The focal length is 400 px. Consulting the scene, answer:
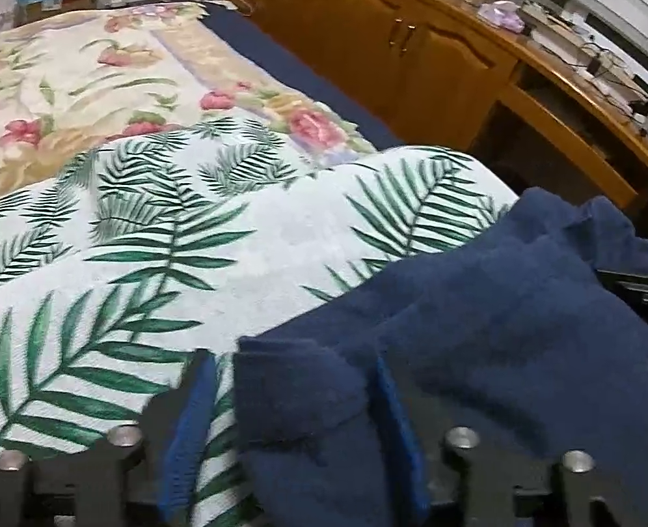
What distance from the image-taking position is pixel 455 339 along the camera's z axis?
5.11 inches

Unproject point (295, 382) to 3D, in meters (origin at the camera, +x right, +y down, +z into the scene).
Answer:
(-0.008, 0.034, 0.112)

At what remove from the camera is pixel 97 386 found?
0.349 ft

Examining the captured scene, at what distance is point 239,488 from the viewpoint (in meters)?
0.10

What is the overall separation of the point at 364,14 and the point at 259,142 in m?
0.99

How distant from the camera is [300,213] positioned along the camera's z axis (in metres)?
0.18

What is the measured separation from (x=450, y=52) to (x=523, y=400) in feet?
3.90

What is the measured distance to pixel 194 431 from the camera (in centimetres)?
8.7

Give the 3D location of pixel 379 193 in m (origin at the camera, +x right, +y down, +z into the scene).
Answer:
(0.029, -0.036, 0.204)

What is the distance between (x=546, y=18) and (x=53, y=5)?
5.737ft

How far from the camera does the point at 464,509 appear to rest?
59mm

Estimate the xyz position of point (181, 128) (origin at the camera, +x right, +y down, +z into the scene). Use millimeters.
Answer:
(-213, -205, 561)

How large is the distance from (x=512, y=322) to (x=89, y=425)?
14.3cm

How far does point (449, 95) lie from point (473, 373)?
117.3 cm

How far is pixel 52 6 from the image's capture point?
960 millimetres

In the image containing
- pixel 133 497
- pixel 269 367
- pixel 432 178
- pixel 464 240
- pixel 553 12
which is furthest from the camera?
pixel 553 12

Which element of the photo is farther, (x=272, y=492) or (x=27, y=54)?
(x=27, y=54)

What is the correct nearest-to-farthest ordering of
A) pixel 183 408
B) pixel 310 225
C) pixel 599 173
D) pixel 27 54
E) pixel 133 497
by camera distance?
pixel 133 497, pixel 183 408, pixel 310 225, pixel 27 54, pixel 599 173

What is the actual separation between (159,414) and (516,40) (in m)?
1.28

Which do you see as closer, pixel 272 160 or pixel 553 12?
pixel 272 160

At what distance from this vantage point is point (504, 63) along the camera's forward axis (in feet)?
3.12

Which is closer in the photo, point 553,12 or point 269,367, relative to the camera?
point 269,367

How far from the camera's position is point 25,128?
1.538 ft
